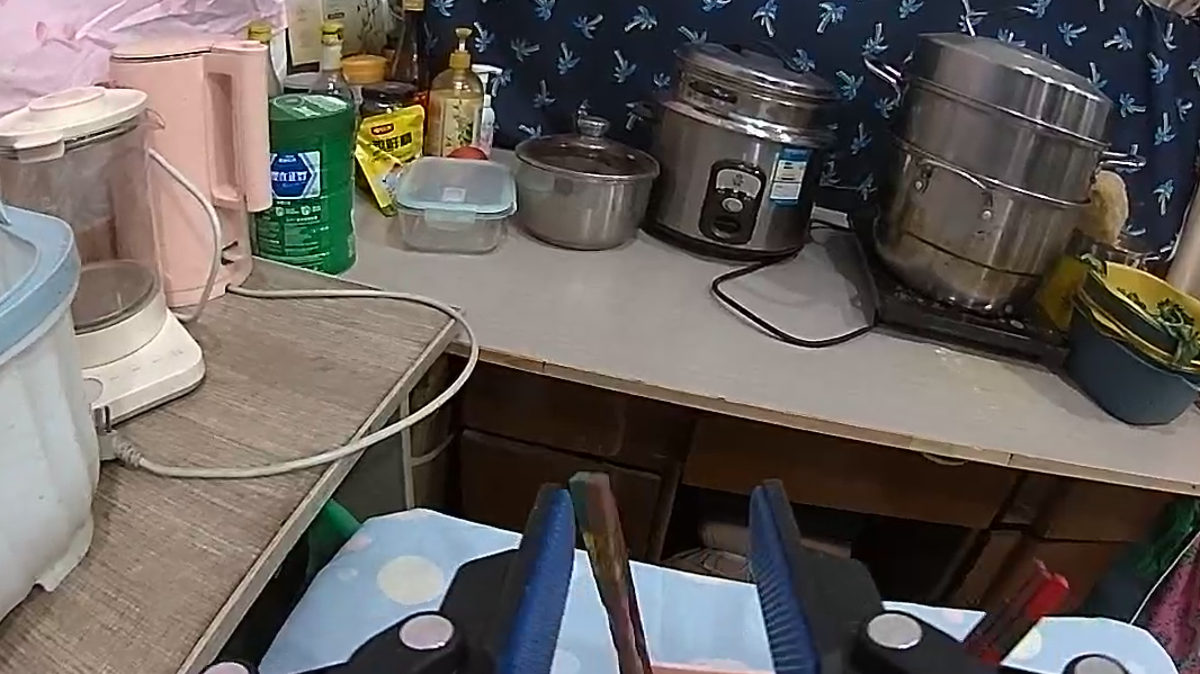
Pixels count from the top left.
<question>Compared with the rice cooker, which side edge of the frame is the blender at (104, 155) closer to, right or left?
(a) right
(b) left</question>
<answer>b</answer>
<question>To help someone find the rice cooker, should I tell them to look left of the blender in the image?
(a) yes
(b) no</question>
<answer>b</answer>
